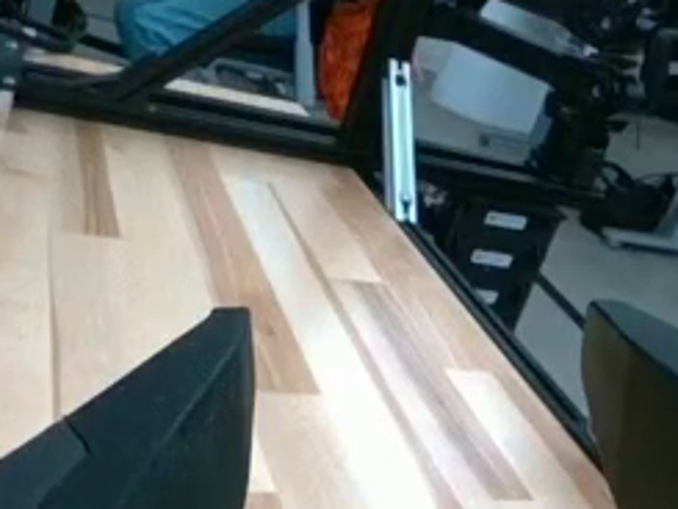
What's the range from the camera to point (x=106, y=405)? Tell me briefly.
The camera sees point (x=106, y=405) at a depth of 3.1 inches.
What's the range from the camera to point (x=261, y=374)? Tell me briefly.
The camera sees point (x=261, y=374) at a depth of 18.4 inches.
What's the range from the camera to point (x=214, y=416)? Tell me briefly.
The camera sees point (x=214, y=416) at a depth of 3.3 inches.
